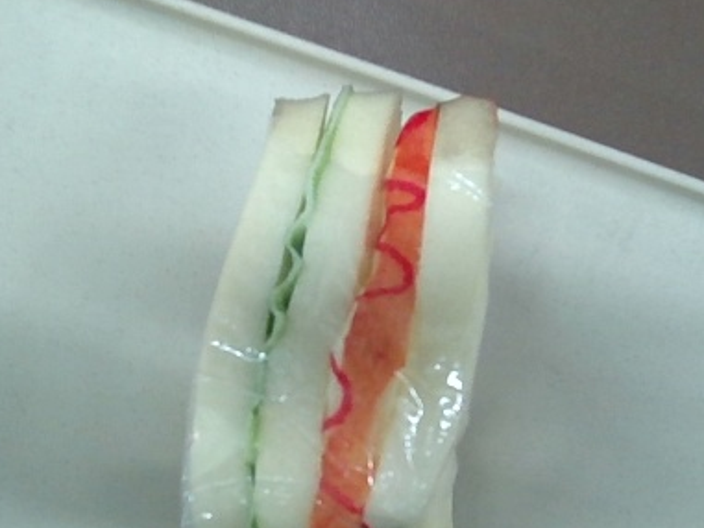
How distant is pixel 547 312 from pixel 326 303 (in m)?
0.12

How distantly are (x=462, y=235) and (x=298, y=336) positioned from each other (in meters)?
0.03

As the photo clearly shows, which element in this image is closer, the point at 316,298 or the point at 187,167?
the point at 316,298

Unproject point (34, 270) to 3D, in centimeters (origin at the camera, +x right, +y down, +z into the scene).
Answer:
(-9.7, 0.2, 22.1)

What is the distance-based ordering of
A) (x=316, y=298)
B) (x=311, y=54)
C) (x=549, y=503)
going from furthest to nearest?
(x=549, y=503)
(x=311, y=54)
(x=316, y=298)

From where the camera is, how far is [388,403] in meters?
0.12

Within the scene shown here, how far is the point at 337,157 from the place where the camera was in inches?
5.21

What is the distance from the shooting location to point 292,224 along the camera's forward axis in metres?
0.13

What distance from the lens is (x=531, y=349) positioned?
222 millimetres

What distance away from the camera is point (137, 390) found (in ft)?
0.74

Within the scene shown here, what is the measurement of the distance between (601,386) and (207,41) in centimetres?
15.8

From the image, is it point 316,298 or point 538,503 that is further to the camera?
point 538,503

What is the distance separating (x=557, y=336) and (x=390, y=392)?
0.12 m

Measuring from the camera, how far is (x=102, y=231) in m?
0.22

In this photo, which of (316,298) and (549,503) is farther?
(549,503)

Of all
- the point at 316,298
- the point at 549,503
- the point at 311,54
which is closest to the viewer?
the point at 316,298

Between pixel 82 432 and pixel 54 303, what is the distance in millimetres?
43

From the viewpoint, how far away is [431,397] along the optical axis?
0.397 feet

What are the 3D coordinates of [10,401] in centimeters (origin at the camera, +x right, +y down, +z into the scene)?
(-11.0, 4.4, 22.8)

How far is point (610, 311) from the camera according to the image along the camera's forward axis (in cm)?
21.9

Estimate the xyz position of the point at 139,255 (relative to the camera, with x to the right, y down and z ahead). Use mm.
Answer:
(-65, -2, 219)

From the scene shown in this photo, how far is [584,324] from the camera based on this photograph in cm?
22.0

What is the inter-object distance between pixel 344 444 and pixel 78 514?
157mm
